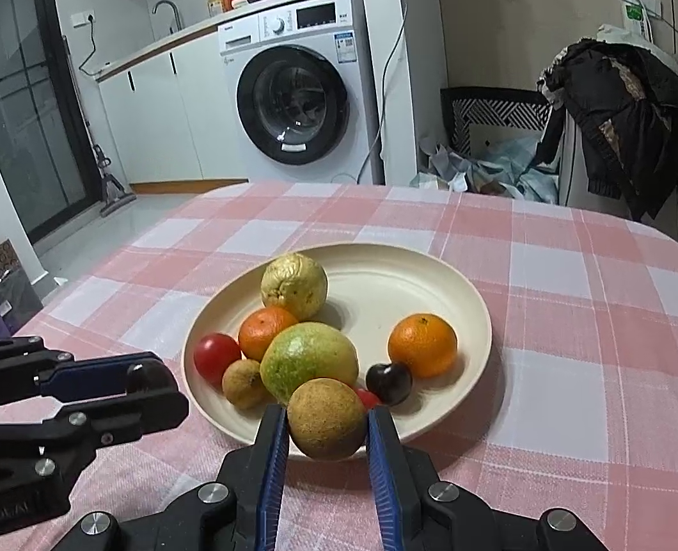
Question: Estimate depth: the brownish fruit at (327, 420). Report lengths in centimetres.
Answer: 10.5 cm

Question: Estimate depth: the spot at (469, 139). Report lengths in centimetres.
Answer: 171.0 cm

Question: Estimate depth: the spot at (591, 321). Report lengths in centimetres.
Answer: 24.3 cm

Question: Estimate depth: the spot at (525, 58). Report lengths in centimetres.
Answer: 161.0 cm

Question: Estimate depth: the spot at (341, 468). Report lengths in centimetres.
Answer: 17.9 cm

Question: Estimate depth: the spot at (641, 441). Report lengths in centimetres.
Answer: 15.7 cm

Question: Quick check: how far is the spot at (469, 139) from the brownish fruit at (327, 420), in centimetres?
Answer: 185.4 cm

Question: The spot at (213, 417) — depth, in centimetres?
Answer: 19.9 cm

